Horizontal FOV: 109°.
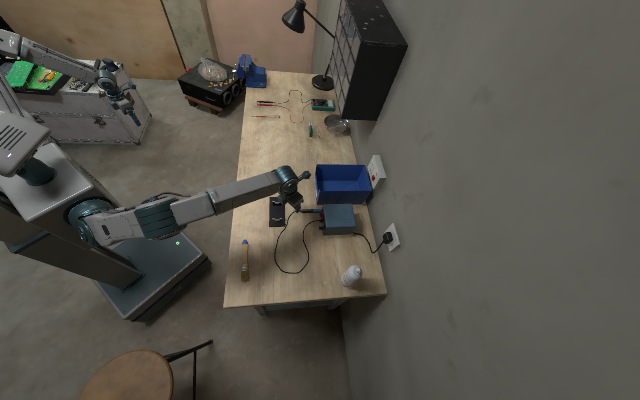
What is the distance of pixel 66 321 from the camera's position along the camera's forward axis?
1.426 meters

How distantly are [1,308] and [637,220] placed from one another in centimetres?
267.6

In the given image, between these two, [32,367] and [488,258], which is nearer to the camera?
[488,258]

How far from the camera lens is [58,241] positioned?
87.4 centimetres

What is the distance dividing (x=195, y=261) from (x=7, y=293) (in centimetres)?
119.6

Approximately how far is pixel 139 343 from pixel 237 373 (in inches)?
24.89

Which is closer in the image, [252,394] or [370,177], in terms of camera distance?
[370,177]

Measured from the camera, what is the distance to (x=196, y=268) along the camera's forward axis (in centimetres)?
153.6

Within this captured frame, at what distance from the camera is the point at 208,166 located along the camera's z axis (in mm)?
2172

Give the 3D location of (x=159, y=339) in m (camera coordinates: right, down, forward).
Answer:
(-1.004, 0.873, 1.442)

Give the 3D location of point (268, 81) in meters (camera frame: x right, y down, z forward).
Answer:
(-0.343, -0.789, 1.535)

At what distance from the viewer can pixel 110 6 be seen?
2.118 m

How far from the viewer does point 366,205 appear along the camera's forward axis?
44.08 inches

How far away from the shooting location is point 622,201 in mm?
284

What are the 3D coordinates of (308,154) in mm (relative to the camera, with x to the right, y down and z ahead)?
(-62, -245, 1242)

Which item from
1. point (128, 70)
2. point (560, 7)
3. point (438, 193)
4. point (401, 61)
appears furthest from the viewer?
point (128, 70)

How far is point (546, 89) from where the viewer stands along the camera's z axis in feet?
1.193

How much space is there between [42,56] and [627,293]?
1706 mm

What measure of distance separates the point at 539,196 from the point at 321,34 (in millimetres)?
2503

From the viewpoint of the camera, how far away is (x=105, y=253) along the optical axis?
112.8 centimetres

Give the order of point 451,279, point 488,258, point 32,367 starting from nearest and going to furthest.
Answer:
point 488,258 < point 451,279 < point 32,367

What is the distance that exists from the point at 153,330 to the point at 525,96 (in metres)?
2.032

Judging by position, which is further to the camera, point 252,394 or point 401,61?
point 252,394
